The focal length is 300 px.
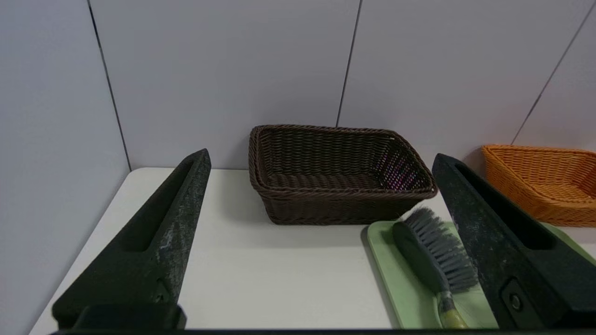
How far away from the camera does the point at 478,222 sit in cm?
9.0

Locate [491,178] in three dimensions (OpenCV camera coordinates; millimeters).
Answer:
(405, 19, 620)

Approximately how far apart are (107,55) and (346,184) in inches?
18.43

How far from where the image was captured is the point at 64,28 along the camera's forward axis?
38.5 centimetres

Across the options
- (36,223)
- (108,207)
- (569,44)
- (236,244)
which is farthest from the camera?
(569,44)

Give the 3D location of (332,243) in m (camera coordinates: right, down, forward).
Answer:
(0.056, 0.118, 0.481)

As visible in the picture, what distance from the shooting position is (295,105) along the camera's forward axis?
0.556 metres

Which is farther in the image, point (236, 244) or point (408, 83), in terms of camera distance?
point (408, 83)

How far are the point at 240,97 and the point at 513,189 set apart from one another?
0.538 metres

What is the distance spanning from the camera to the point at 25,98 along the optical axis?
1.067 feet

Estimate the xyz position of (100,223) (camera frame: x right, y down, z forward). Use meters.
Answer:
(-0.309, 0.084, 0.467)

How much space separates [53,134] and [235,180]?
0.962 ft

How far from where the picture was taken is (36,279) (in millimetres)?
347

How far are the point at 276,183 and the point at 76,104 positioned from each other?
1.096 ft

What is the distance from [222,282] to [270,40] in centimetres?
37.8

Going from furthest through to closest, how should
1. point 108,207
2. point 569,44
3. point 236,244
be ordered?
1. point 569,44
2. point 108,207
3. point 236,244

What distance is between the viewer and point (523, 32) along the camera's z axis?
51.7 cm

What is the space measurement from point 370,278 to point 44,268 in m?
0.422

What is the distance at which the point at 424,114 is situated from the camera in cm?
59.1

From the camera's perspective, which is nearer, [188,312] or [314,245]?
[188,312]

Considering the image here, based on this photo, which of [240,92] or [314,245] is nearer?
[314,245]

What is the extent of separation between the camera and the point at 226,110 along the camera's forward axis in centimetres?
54.9

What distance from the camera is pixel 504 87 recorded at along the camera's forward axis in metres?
0.573
